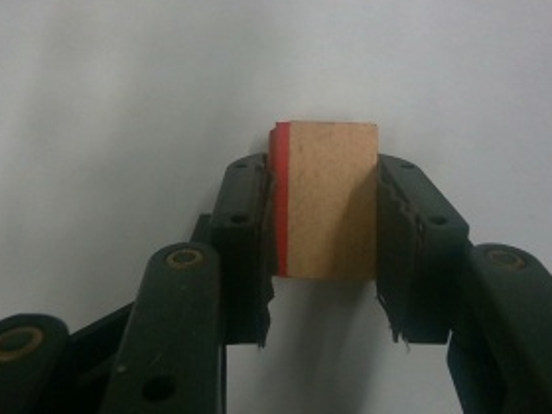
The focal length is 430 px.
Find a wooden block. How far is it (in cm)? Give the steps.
Location: (322, 152)
Edges: (324, 123), (324, 276)
Size in the image = 276 - 123 = 153 px
Physical size ≈ 3.1 cm
Depth = focal length × physical size / size in the image = 430 × 3.1 / 153 = 8.7 cm
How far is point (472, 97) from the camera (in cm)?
11.2
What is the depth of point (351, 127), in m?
0.089
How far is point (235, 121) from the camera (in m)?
0.114
